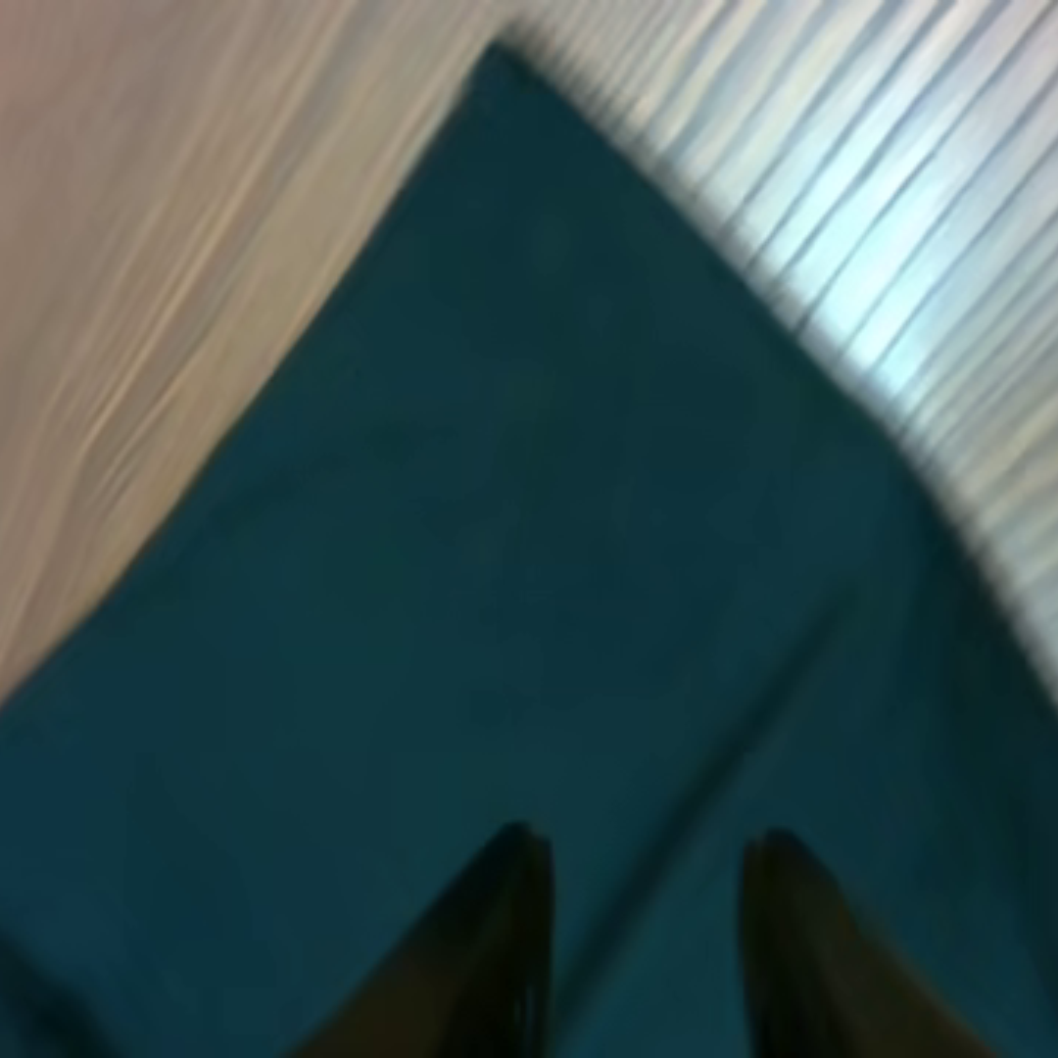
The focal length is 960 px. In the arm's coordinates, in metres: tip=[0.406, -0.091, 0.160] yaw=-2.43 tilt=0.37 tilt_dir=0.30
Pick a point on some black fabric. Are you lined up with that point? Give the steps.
Black fabric: at (553, 586)
Going straight down, the gripper lands at: (863, 489)
Offset right in the picture ≈ -0.089 m
Offset up in the picture ≈ -0.038 m
Picture right, in the arm's axes = (cos(yaw), sin(yaw)) = (cos(-2.43), sin(-2.43)) = (-0.757, -0.653)
Picture up, in the arm's axes = (-sin(yaw), cos(yaw)) = (0.653, -0.757)
Move = offset right × picture right + offset up × picture up = -0.089 × (-0.757, -0.653) + (-0.038) × (0.653, -0.757) = (0.043, 0.087) m
Goal = tip + move = (0.406, -0.091) + (0.043, 0.087) = (0.449, -0.004) m
Length of the move = √(0.043² + 0.087²) = 0.097 m
Lined up (within 0.02 m)? 0.097 ≥ 0.02, so no
